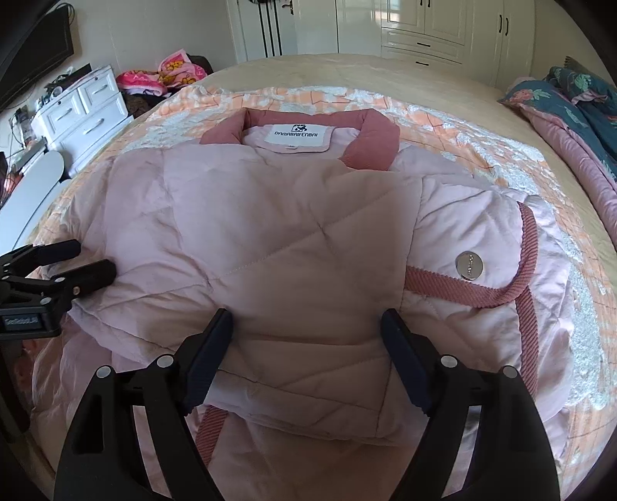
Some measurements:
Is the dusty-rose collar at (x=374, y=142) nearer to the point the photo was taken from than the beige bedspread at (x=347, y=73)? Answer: yep
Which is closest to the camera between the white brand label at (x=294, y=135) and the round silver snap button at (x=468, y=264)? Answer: the round silver snap button
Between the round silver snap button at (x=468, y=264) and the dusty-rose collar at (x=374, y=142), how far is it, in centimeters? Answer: 15.7 centimeters
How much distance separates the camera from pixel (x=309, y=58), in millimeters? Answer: 894 millimeters
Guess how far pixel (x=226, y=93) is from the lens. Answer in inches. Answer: 16.6 inches
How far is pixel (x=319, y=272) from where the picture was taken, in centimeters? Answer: 11.1 centimeters
